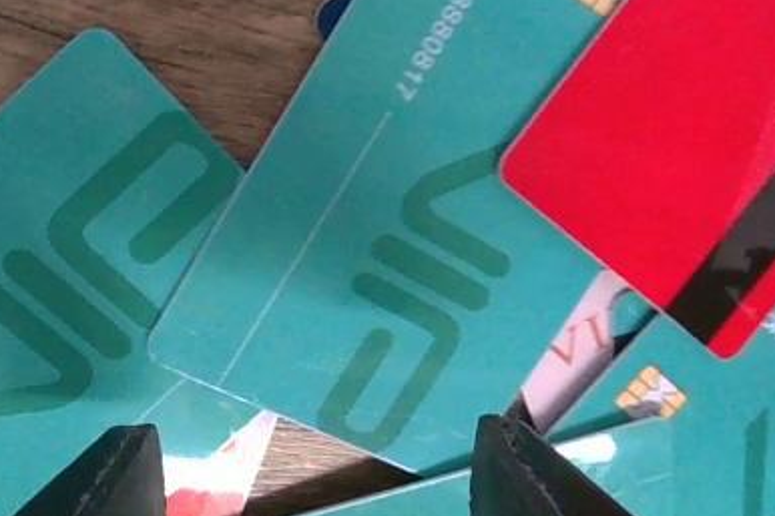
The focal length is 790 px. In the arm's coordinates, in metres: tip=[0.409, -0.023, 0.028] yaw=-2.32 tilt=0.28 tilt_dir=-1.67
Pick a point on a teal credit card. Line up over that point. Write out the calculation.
Teal credit card: at (372, 258)
Spot straight below the gripper: (293, 399)
Offset right in the picture ~ 0.011 m
Offset up in the picture ~ 0.021 m
Picture right, in the arm's axes = (cos(yaw), sin(yaw)) = (cos(-2.32), sin(-2.32)) = (-0.681, -0.732)
Picture up, in the arm's axes = (-sin(yaw), cos(yaw)) = (0.732, -0.681)
Move = offset right * picture right + offset up * picture up = 0.011 * (-0.681, -0.732) + 0.021 * (0.732, -0.681) = (0.008, -0.022) m
New position = tip + move = (0.409, -0.023) + (0.008, -0.022) = (0.417, -0.045) m
Distance to move = sqrt(0.008**2 + (-0.022)**2) = 0.023 m
Already lined up (within 0.02 m)? 0.023 >= 0.02, so no
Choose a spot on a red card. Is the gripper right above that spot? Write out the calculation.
Red card: at (751, 121)
Spot straight below the gripper: (293, 399)
Offset right in the picture ~ 0.069 m
Offset up in the picture ~ 0.036 m
Picture right, in the arm's axes = (cos(yaw), sin(yaw)) = (cos(-2.32), sin(-2.32)) = (-0.681, -0.732)
Picture up, in the arm's axes = (-sin(yaw), cos(yaw)) = (0.732, -0.681)
Move = offset right * picture right + offset up * picture up = 0.069 * (-0.681, -0.732) + 0.036 * (0.732, -0.681) = (-0.021, -0.075) m
New position = tip + move = (0.409, -0.023) + (-0.021, -0.075) = (0.388, -0.098) m
Distance to move = sqrt((-0.021)**2 + (-0.075)**2) = 0.078 m
Lined up (within 0.02 m)? 0.078 >= 0.02, so no
